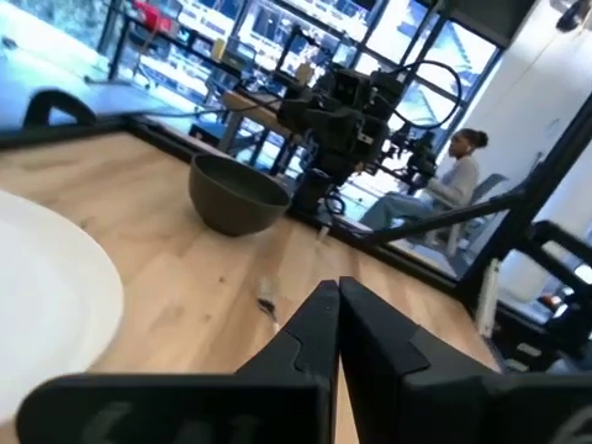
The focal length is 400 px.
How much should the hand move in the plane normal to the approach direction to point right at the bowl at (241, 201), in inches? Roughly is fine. The alignment correction needed for the bowl at (241, 201) in the gripper frame is 3 inches to the left and 3 inches down.
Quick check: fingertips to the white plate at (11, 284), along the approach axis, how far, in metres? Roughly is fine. 0.16 metres ahead.
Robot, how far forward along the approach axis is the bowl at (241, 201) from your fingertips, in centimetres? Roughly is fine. Close to 38 centimetres.
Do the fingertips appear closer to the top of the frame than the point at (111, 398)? Yes.
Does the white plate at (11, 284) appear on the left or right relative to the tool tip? My answer: left.
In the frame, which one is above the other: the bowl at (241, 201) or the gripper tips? In the frame, the bowl at (241, 201) is above the gripper tips.
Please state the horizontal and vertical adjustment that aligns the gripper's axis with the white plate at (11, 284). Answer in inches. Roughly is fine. Move 9 inches to the left and 3 inches down.
